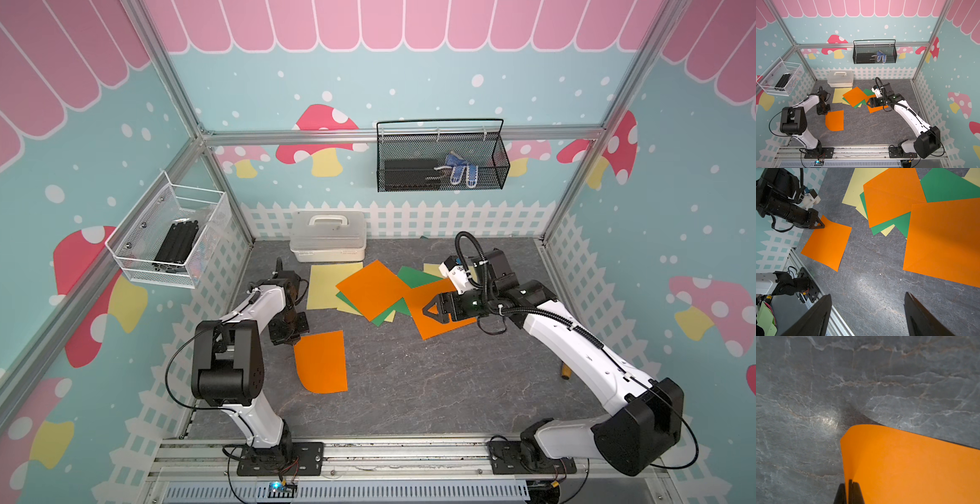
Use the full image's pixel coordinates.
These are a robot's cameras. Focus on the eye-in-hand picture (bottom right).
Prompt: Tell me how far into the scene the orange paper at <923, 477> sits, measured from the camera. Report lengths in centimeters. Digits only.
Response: 13.4

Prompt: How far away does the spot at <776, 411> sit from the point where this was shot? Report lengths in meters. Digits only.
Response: 0.101

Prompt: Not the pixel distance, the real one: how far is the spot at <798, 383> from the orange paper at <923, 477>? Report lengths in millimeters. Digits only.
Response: 133

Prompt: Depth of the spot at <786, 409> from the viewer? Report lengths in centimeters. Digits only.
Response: 10.0

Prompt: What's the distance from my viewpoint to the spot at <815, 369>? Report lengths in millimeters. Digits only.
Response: 88

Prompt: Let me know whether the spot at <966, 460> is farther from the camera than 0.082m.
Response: yes

